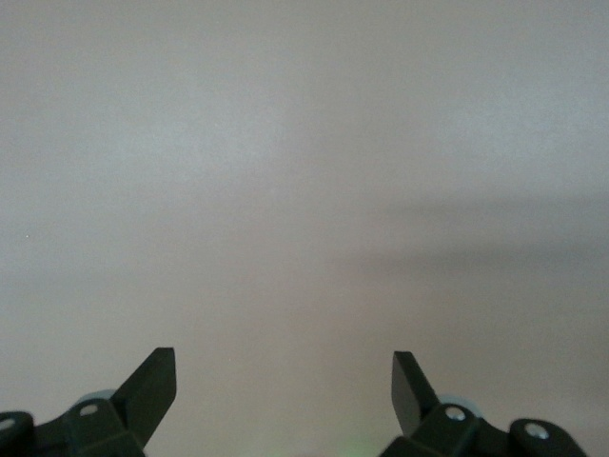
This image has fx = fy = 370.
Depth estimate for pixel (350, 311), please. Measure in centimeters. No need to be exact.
63
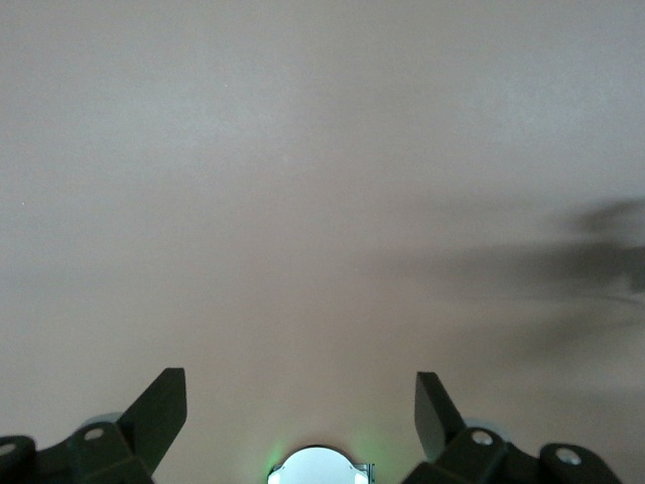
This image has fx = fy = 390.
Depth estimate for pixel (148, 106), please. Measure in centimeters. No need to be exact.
59
